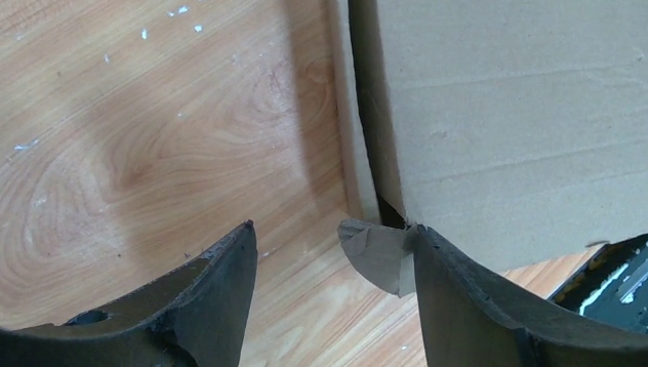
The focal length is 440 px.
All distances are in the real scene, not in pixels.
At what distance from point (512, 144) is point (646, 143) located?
0.07m

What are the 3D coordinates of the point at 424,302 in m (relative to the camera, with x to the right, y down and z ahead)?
(0.030, 0.035, 0.128)

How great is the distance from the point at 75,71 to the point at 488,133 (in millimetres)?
141

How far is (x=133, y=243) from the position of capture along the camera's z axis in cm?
16.1

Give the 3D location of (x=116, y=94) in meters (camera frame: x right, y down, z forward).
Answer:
(-0.070, -0.030, 0.152)

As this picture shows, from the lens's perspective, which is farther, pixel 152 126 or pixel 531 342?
pixel 152 126

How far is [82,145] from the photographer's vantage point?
0.15 meters

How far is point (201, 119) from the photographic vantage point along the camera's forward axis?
0.532 ft

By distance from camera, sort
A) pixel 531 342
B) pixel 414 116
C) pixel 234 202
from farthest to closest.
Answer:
pixel 234 202, pixel 414 116, pixel 531 342

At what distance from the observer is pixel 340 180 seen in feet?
0.60

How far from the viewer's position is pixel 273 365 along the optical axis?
18.6cm

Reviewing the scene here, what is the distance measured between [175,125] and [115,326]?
102 millimetres

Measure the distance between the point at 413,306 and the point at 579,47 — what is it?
0.13m

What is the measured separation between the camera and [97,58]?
149 millimetres

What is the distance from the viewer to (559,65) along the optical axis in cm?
16.1

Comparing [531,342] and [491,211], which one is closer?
[531,342]

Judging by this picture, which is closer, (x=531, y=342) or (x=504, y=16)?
(x=531, y=342)

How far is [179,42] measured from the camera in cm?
15.6

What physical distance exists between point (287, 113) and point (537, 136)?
9.4 cm

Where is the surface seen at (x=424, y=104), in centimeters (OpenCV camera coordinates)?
(3.4, -2.7, 14.7)

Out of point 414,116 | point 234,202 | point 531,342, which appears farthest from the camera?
point 234,202

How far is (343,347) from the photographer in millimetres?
197

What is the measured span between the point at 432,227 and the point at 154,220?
0.325 feet
